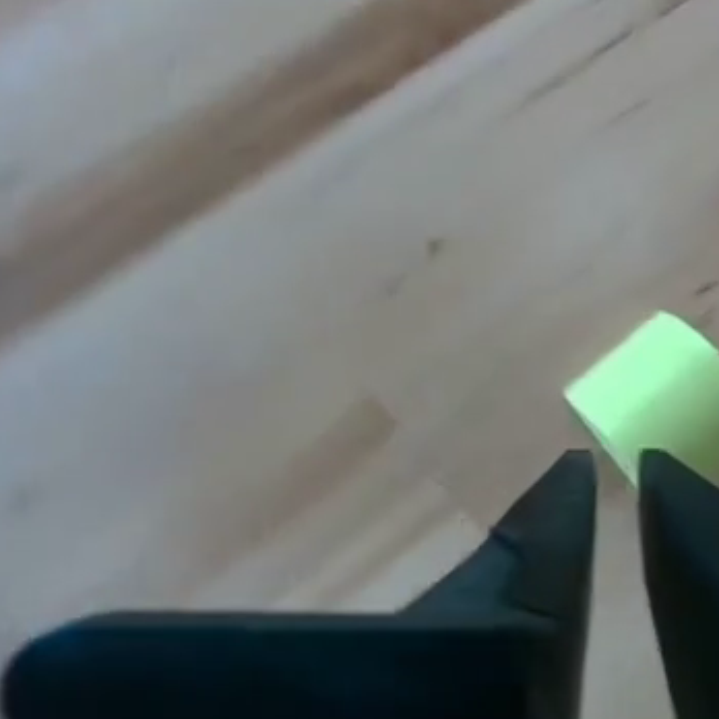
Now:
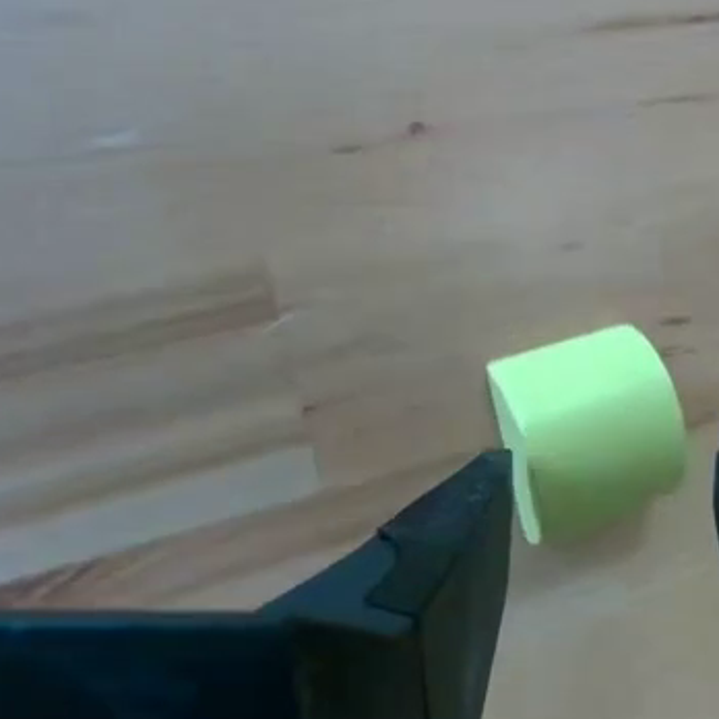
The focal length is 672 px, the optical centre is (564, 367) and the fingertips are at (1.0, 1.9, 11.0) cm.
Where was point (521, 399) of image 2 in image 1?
[600, 413]
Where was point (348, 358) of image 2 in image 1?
[456, 436]
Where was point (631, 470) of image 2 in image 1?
[705, 429]
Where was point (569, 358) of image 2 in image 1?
[624, 364]
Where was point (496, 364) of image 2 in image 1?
[571, 390]
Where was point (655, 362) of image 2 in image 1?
[695, 337]
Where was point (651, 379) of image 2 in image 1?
[696, 353]
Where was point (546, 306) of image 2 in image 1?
[588, 326]
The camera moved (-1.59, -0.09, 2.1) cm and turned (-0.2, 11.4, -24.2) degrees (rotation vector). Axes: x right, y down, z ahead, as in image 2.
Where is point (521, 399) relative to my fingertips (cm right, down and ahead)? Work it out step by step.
In image 1: (600, 413)
Lens distortion: small
With the camera's turn undone = (600, 413) rotated by (0.2, -11.4, 24.2) degrees = (448, 394)
Disparity in x = 448 - 521 = -73 px
Pixels from centre = 448 - 564 = -116 px
Depth = (focal length * move right - pixels from centre * move ahead) / disparity = (672 * (-1.59) - (-116) * 2.1) / (-73) = (-1068.48 - (-243.6)) / (-73) = -824.88 / (-73) = 11.3 cm
Right of the camera = (x - centre x) * depth / focal length = (521 - 564) * 11.3 / 672 = -0.7 cm
Down from the camera = (y - centre y) * depth / focal length = (399 - 367) * 11.3 / 672 = 0.5 cm
Offset = (right, down, depth) - fingertips = (-0.7, 0.5, 11.3) - (1.0, 1.9, 11.0) = (-1.7, -1.4, 0.3) cm
Would the fingertips close on that exact spot? maybe
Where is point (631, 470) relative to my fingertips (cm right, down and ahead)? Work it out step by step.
In image 1: (705, 429)
Lens distortion: small
With the camera's turn undone = (705, 429) rotated by (0.2, -11.4, 24.2) degrees = (537, 450)
Disparity in x = 537 - 631 = -94 px
Pixels from centre = 537 - 564 = -27 px
Depth = (focal length * move right - pixels from centre * move ahead) / disparity = (672 * (-1.59) - (-27) * 2.1) / (-94) = (-1068.48 - (-56.7)) / (-94) = -1011.78 / (-94) = 10.8 cm
Right of the camera = (x - centre x) * depth / focal length = (631 - 564) * 10.8 / 672 = 1.1 cm
Down from the camera = (y - centre y) * depth / focal length = (470 - 367) * 10.8 / 672 = 1.7 cm
Offset = (right, down, depth) - fingertips = (1.1, 1.7, 10.8) - (1.0, 1.9, 11.0) = (0.1, -0.2, -0.2) cm
Would the fingertips close on that exact spot? yes
